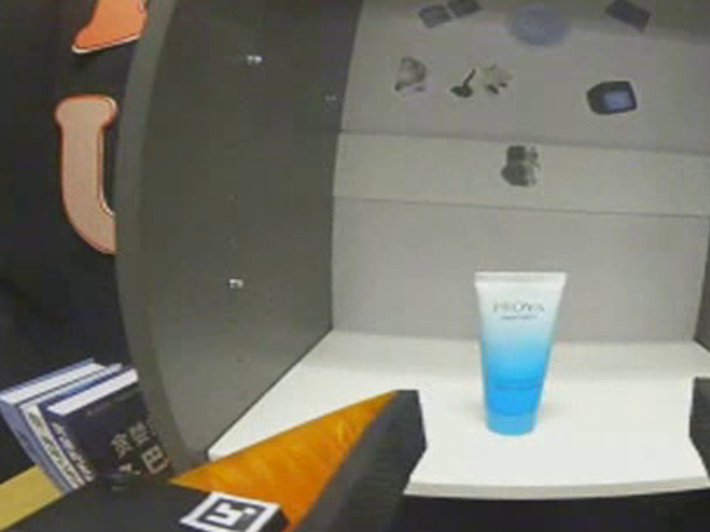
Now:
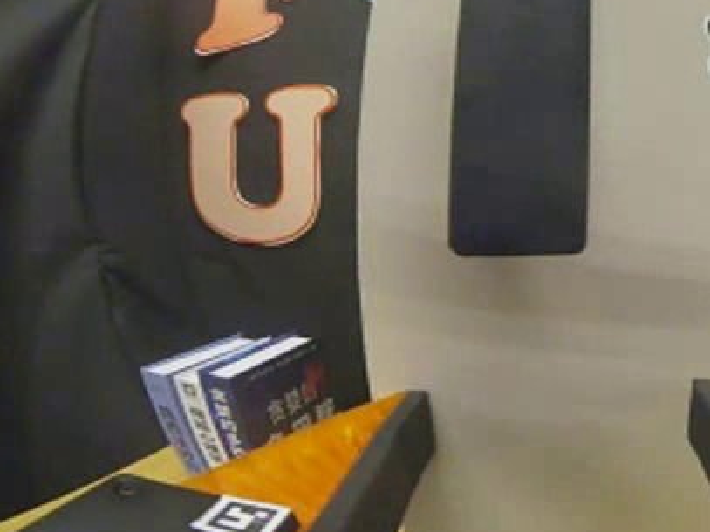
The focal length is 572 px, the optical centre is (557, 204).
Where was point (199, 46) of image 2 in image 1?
[77, 43]
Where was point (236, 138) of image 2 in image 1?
[105, 145]
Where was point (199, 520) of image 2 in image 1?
on the gripper
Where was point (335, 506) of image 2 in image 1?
on the gripper
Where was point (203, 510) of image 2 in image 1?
on the gripper
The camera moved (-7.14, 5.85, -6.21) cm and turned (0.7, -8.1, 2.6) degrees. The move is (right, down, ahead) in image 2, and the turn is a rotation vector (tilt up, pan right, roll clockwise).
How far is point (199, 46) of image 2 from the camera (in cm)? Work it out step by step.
In image 1: (77, 43)
Lens distortion: too large to triangulate
Depth by eye ≈ 86.0 cm
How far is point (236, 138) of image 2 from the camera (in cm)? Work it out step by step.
In image 1: (105, 145)
Lens distortion: too large to triangulate
Depth by eye ≈ 84.2 cm
